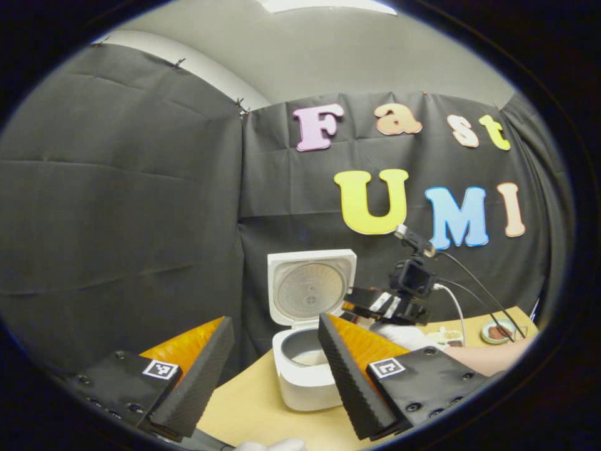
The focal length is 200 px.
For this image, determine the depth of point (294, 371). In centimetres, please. 35.7 centimetres
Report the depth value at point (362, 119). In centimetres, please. 98.7 centimetres
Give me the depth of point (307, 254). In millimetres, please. 575 millimetres
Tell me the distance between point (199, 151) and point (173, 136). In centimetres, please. 17.4 centimetres
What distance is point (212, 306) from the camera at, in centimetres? 83.4 centimetres
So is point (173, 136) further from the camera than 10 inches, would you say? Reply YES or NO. YES
